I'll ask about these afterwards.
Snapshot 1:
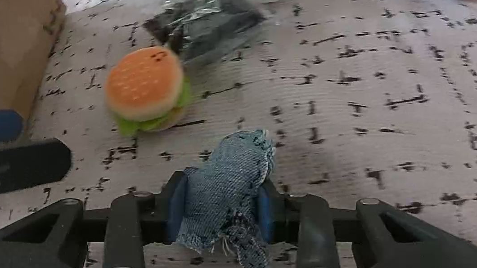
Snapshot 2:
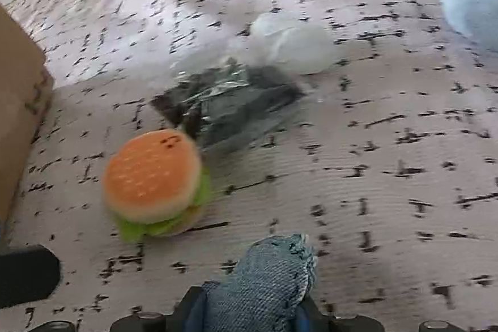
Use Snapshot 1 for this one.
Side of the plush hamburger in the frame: left.
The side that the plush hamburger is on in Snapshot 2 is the left.
